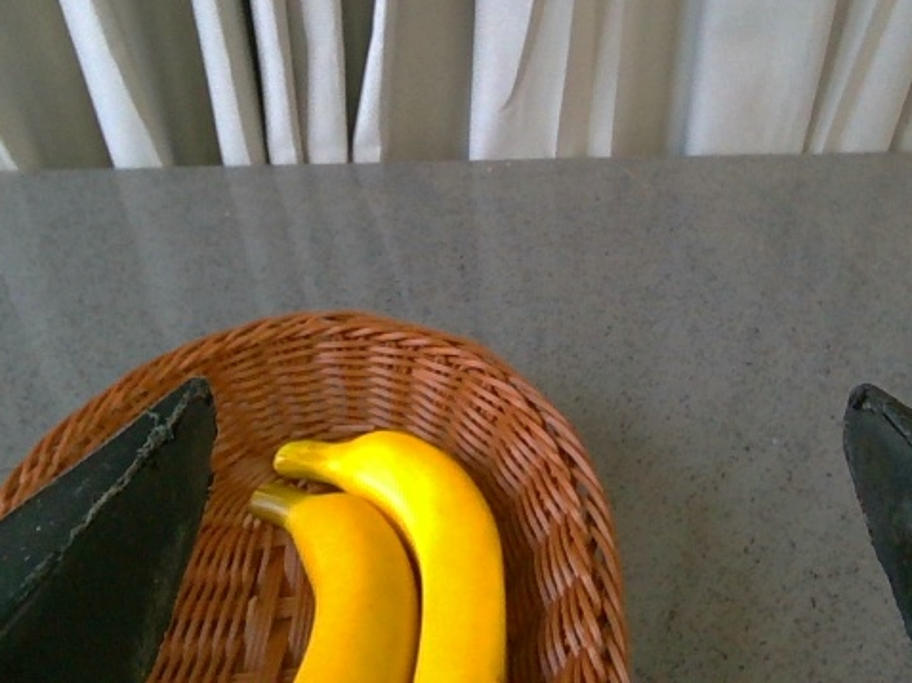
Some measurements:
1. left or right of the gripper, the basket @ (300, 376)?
Left, judging by the image.
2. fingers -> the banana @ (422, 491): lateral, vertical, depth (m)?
Looks like 0.027 metres to the left, 0.179 metres down and 0.142 metres forward.
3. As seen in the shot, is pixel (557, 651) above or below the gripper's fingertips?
Pixel (557, 651) appears below the gripper's fingertips in the shot.
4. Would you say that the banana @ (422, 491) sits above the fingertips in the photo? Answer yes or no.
No.
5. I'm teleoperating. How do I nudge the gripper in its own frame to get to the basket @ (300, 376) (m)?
Using the gripper's own axes, the move from the fingertips to the basket @ (300, 376) is 0.092 metres to the left, 0.181 metres down and 0.215 metres forward.
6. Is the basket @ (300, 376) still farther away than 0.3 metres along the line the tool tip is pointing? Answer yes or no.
no
